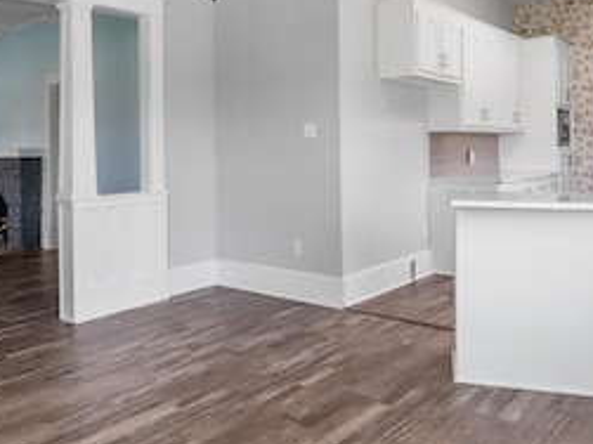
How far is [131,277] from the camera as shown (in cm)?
498

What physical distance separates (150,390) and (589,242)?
220 cm

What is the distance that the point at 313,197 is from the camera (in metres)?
5.21

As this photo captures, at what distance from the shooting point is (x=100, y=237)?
474 centimetres

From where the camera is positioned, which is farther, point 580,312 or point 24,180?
point 24,180

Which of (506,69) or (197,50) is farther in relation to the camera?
(506,69)

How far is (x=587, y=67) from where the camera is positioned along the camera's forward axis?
308 inches

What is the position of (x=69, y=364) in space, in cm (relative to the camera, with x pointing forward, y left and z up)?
(359, 130, -81)

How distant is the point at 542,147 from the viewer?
737 cm

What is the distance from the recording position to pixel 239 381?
3.37 metres

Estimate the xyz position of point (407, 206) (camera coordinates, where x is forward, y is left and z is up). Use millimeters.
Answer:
(6023, -930, 118)

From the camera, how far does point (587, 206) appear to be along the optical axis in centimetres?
324

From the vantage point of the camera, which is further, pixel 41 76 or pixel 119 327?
pixel 41 76

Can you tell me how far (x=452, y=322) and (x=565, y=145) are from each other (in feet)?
12.3

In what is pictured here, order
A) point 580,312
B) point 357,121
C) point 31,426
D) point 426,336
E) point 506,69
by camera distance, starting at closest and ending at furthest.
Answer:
point 31,426, point 580,312, point 426,336, point 357,121, point 506,69

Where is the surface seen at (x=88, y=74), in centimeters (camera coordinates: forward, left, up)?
(463, 149, 104)

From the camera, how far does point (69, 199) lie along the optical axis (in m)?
4.53

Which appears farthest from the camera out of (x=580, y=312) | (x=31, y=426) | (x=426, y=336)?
(x=426, y=336)

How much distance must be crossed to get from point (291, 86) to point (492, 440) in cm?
333

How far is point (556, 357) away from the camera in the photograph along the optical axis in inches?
132

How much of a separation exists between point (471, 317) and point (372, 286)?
196 cm

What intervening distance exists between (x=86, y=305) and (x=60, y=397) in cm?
159

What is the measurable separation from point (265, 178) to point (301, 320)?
1.35 metres
